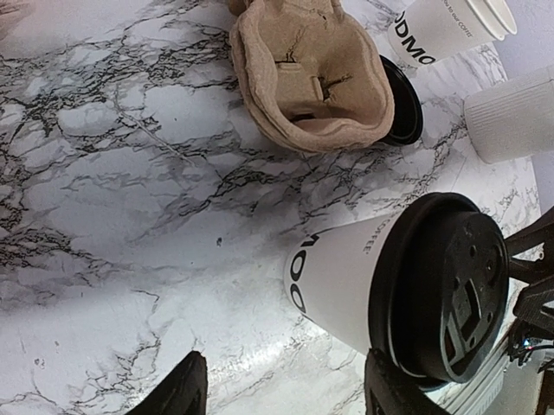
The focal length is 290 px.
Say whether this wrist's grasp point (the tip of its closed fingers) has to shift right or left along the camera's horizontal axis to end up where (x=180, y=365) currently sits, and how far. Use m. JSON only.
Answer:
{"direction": "left", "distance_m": 0.033}

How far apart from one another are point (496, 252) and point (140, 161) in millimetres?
196

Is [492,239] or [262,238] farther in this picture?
[262,238]

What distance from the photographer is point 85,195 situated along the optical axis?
144 millimetres

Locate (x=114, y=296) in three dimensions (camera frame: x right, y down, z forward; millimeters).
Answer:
(-98, 48, 147)

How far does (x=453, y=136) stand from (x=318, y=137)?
0.249 m

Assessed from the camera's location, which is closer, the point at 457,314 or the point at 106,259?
the point at 457,314

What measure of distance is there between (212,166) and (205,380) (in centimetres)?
12.7

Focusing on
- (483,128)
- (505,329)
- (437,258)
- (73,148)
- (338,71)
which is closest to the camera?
(437,258)

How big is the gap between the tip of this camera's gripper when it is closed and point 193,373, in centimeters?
3.2

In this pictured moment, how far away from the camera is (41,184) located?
0.132m

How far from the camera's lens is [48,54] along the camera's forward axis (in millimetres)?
133

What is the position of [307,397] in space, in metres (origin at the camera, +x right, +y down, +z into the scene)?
(0.020, 0.141, 0.194)

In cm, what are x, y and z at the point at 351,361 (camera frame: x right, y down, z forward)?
(5.6, 12.1, 21.3)

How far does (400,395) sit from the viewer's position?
0.062 meters

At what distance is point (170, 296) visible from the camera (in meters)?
0.162

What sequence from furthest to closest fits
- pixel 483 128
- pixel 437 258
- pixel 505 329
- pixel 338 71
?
pixel 505 329 > pixel 483 128 > pixel 338 71 > pixel 437 258

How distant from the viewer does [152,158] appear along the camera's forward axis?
0.164m

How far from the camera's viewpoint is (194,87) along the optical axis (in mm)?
178

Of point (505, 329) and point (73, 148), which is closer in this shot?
point (73, 148)

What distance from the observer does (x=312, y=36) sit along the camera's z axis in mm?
179

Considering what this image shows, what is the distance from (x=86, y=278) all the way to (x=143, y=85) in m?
0.126

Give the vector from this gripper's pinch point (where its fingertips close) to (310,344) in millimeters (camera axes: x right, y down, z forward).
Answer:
(20, 43, 106)

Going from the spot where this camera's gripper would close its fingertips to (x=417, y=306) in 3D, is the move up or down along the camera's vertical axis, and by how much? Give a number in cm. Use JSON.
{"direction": "up", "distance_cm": 2.1}

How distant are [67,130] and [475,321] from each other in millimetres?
236

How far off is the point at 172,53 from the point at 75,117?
79mm

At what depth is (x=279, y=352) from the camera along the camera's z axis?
18.8 centimetres
